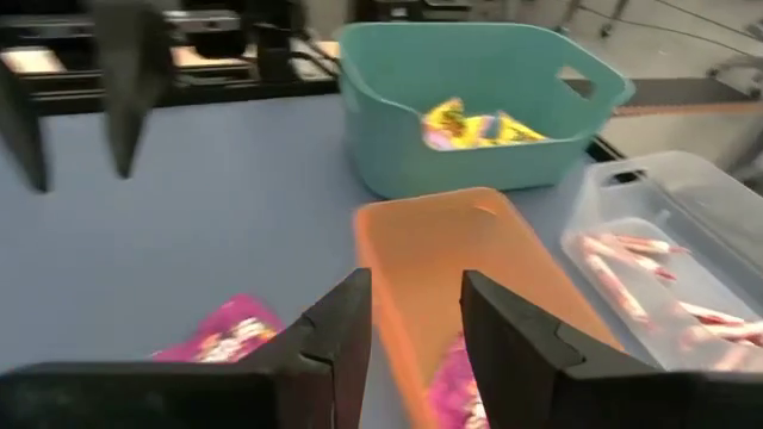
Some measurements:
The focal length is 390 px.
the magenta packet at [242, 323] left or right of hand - left
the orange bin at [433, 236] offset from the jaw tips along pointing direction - 206 mm
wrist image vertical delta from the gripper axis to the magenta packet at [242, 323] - 115 mm down
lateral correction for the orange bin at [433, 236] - right
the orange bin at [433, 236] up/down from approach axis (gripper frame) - 76 mm down
